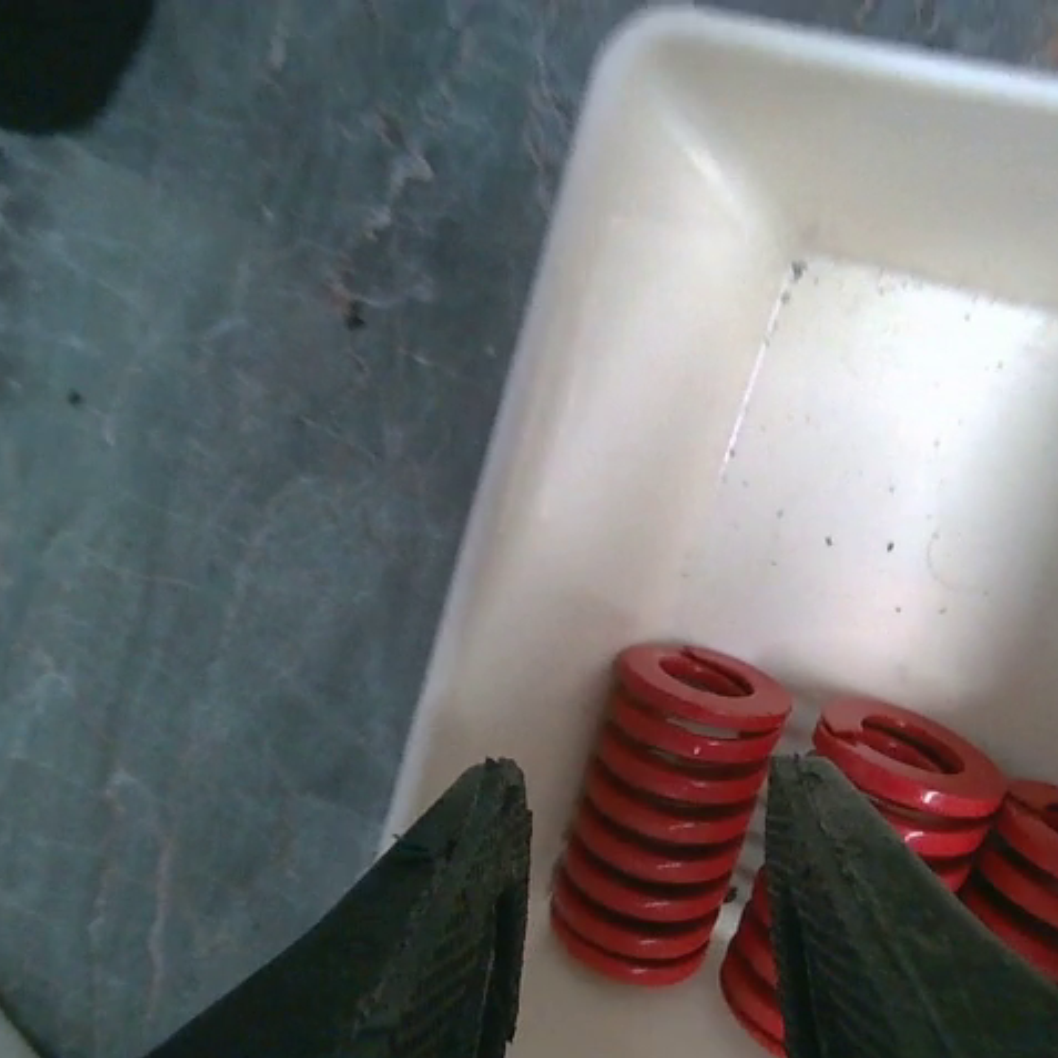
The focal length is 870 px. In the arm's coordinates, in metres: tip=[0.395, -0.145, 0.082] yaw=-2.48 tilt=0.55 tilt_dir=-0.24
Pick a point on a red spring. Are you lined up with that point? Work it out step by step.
Red spring: pixel (686, 744)
Spot straight below the gripper: (769, 739)
Gap right in the image ~ -0.012 m
Gap up in the image ~ -0.001 m
Image right, in the arm's axes = (cos(yaw), sin(yaw)) = (cos(-2.48), sin(-2.48)) = (-0.789, -0.614)
Image up, in the arm's axes = (-sin(yaw), cos(yaw)) = (0.614, -0.789)
Move = gap right * image right + gap up * image up = -0.012 * (-0.789, -0.614) + (-0.001) * (0.614, -0.789) = (0.009, 0.008) m
Target = tip + move = (0.395, -0.145) + (0.009, 0.008) = (0.404, -0.137) m
Length of the move = sqrt(0.009**2 + 0.008**2) = 0.012 m
Lined up (within 0.02 m)? 0.012 < 0.02, so yes
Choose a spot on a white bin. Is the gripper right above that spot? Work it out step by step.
White bin: pixel (928, 393)
Spot straight below the gripper: (769, 739)
Gap right in the image ~ 0.024 m
Gap up in the image ~ 0.056 m
Image right, in the arm's axes = (cos(yaw), sin(yaw)) = (cos(-2.48), sin(-2.48)) = (-0.789, -0.614)
Image up, in the arm's axes = (-sin(yaw), cos(yaw)) = (0.614, -0.789)
Move = gap right * image right + gap up * image up = 0.024 * (-0.789, -0.614) + 0.056 * (0.614, -0.789) = (0.015, -0.059) m
Target = tip + move = (0.395, -0.145) + (0.015, -0.059) = (0.410, -0.204) m
Length of the move = sqrt(0.015**2 + (-0.059)**2) = 0.061 m
Lined up (within 0.02 m)? 0.061 >= 0.02, so no
